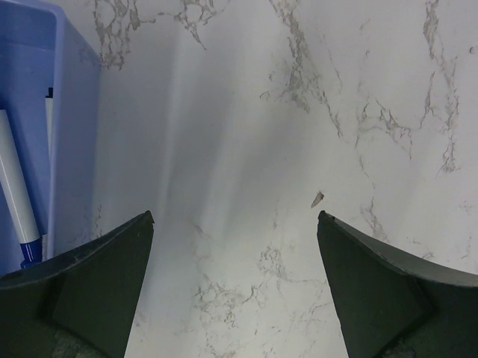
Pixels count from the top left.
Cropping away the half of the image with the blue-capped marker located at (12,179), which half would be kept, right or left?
right
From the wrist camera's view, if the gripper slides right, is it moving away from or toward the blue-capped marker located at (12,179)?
away from
